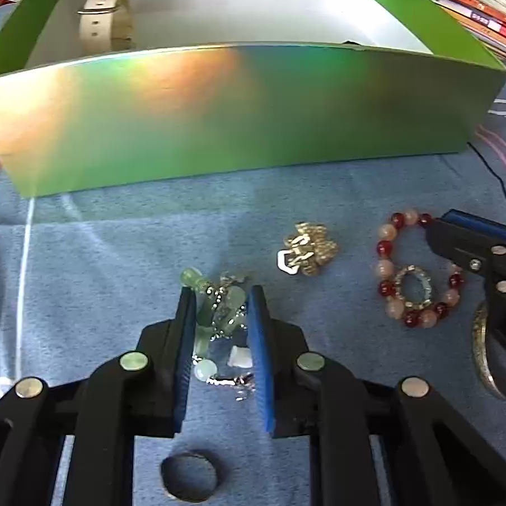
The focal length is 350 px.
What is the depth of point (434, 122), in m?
0.163
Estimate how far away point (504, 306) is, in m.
0.073
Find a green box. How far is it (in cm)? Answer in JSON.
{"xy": [219, 122], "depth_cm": 14.1}
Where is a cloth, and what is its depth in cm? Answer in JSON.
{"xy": [416, 278], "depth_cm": 14.5}
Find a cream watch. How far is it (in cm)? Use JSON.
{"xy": [106, 22], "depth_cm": 16.8}
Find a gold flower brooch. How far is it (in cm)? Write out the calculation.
Pixel: (305, 247)
Opposite edges: (292, 274), (324, 226)
Size in the image = √((324 - 292)² + (274 - 226)²) = 58 px
True size ≈ 2.5 cm
Distance = focal length × true size / size in the image = 350 × 2.5 / 58 = 15.1 cm
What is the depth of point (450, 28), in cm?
17.3
